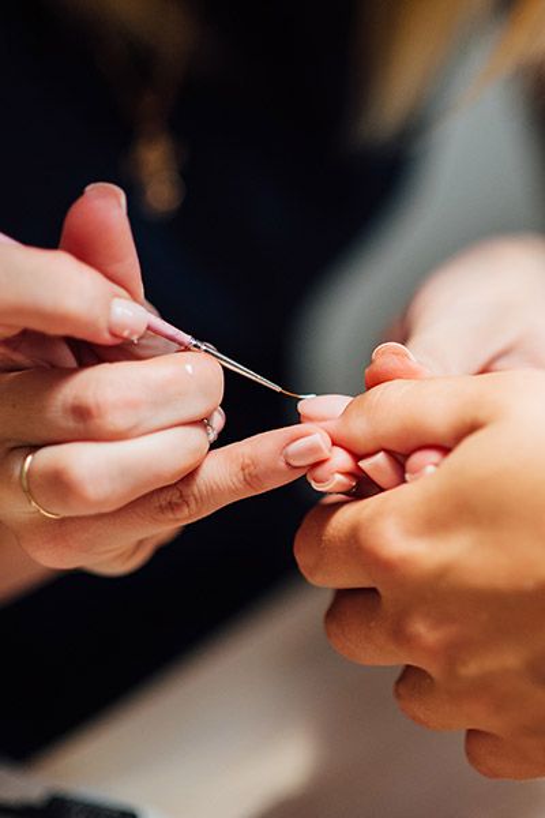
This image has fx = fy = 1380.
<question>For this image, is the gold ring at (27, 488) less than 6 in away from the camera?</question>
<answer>No.</answer>
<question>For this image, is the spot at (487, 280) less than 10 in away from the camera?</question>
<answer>No.</answer>
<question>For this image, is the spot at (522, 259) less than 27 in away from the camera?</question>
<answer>Yes.</answer>
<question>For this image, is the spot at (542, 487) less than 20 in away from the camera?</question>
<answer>Yes.</answer>
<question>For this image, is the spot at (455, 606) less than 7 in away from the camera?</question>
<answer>No.</answer>
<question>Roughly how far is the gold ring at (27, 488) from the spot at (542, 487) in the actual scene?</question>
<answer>146 mm.</answer>
